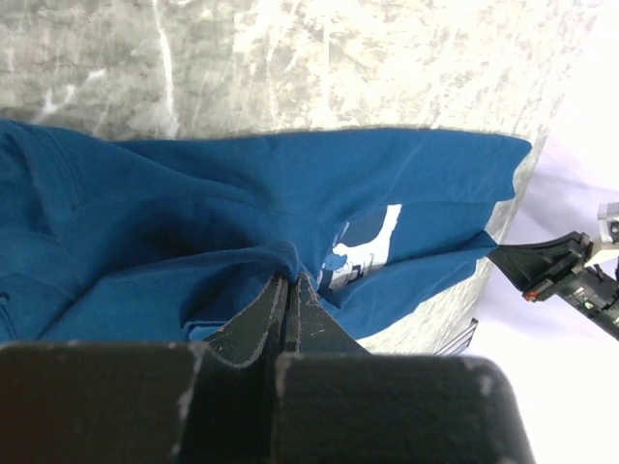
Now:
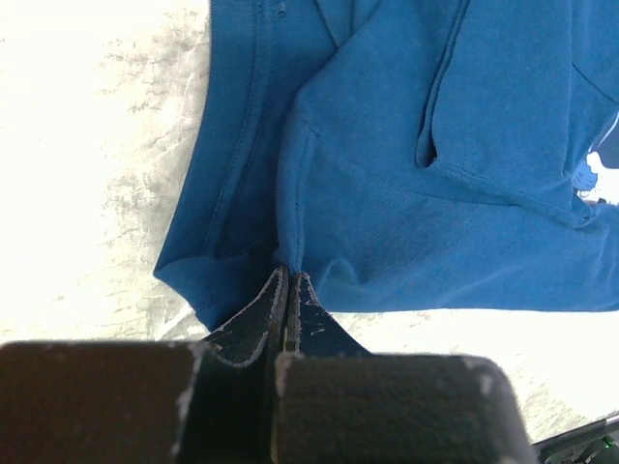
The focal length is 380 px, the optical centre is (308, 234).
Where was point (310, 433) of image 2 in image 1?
on the gripper
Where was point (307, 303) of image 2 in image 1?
on the gripper
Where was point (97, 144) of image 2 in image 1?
out of view
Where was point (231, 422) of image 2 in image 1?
on the gripper
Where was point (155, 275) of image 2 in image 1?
out of view
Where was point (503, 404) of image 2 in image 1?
on the gripper
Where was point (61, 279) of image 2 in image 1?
out of view
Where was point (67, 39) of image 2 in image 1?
out of view
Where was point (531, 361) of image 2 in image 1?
hidden
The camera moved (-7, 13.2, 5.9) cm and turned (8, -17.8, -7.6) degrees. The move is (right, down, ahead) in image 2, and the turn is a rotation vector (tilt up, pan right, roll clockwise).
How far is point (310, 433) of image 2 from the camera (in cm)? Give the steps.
Match in image 1: it moves with the camera, so can't triangulate
Depth ~ 2.9 cm
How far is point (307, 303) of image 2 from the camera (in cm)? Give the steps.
Match in image 1: it moves with the camera, so can't triangulate
Depth ~ 10.6 cm
